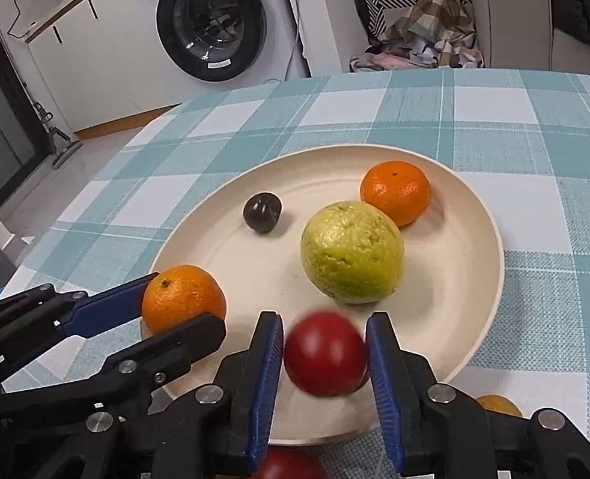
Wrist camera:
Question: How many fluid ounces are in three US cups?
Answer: Three US cups hold 24 US fluid ounces.

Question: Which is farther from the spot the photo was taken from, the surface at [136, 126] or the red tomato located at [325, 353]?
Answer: the surface at [136, 126]

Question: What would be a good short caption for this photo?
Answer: Gripper reaching into a plate of produce

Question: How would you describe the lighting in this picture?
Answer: Bright and fairly even

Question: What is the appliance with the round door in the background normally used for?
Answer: It is normally used for doing laundry.

